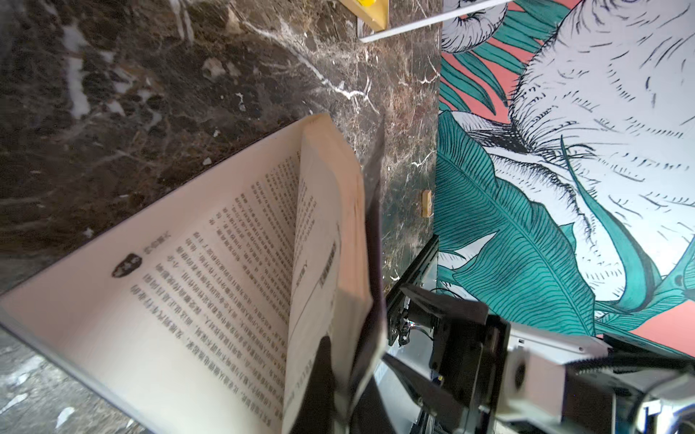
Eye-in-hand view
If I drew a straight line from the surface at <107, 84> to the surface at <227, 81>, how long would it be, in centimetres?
6.9 centimetres

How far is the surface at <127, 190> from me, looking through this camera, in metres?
0.136 metres

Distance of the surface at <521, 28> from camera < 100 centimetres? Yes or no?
Yes

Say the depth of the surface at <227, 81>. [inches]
6.9 inches

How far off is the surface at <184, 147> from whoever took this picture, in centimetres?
15.7 centimetres

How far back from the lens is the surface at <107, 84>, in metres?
0.125 metres

